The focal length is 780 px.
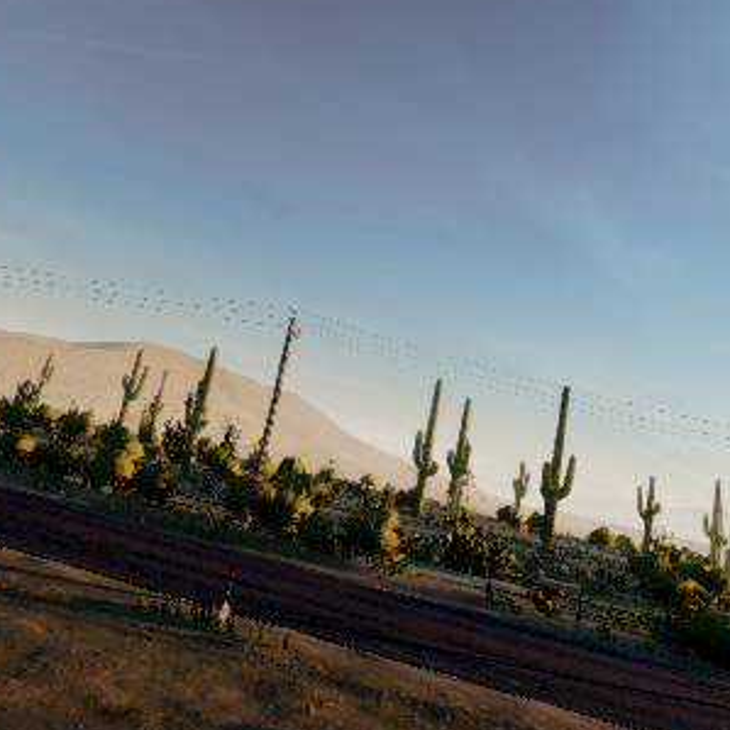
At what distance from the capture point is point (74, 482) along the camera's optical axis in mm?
31976

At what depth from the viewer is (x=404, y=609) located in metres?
22.8

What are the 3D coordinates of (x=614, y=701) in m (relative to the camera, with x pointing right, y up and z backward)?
(4.85, -6.52, -18.36)

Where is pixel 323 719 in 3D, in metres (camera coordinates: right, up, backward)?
(-0.74, -4.98, -12.78)

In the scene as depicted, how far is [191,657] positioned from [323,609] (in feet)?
21.1

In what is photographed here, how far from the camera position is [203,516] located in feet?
95.2

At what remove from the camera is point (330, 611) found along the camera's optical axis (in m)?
19.9

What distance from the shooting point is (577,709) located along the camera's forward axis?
16.9 m

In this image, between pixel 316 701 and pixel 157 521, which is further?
pixel 157 521

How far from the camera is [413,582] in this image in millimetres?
28279

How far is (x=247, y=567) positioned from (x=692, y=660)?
46.4 feet

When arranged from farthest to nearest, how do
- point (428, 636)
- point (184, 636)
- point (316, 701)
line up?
point (428, 636) > point (184, 636) > point (316, 701)

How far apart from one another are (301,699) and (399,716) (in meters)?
1.64

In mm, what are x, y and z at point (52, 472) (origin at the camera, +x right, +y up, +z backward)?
(-12396, -4028, -30941)

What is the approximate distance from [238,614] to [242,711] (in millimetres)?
5059

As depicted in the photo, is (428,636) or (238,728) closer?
(238,728)

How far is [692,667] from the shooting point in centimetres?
2613

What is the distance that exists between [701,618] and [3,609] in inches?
868

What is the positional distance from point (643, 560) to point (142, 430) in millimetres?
44623

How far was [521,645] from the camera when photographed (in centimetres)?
2203

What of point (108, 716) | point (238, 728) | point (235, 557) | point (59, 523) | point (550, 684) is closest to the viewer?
point (108, 716)

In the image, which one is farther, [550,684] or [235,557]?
[235,557]

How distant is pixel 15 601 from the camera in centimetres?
1410
